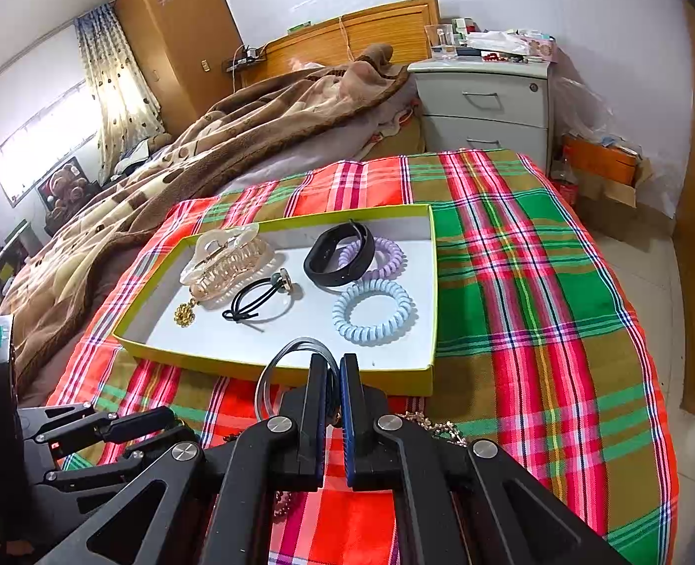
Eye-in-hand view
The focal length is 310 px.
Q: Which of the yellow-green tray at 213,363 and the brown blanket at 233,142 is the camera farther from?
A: The brown blanket
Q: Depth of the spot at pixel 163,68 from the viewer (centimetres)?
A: 143.1 centimetres
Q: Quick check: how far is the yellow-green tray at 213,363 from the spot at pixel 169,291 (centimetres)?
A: 16.5 centimetres
